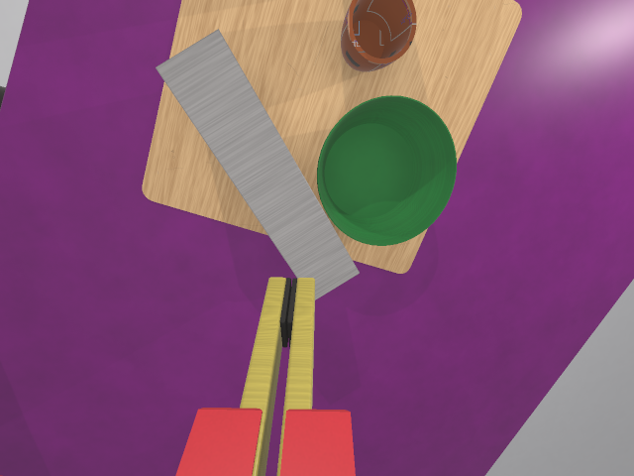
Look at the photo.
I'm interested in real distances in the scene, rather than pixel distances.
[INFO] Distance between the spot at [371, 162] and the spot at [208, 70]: 21.5 centimeters
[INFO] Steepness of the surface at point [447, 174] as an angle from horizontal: 81 degrees
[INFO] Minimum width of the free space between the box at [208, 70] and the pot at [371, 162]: 0.5 centimeters
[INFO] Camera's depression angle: 72 degrees
